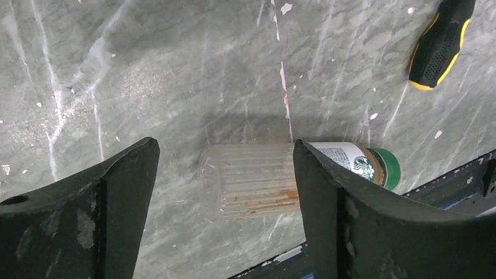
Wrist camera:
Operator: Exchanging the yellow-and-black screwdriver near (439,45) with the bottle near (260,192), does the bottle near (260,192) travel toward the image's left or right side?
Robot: right
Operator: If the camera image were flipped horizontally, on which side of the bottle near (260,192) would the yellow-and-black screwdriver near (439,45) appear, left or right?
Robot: left
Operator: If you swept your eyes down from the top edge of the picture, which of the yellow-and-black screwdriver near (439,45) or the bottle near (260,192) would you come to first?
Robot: the yellow-and-black screwdriver
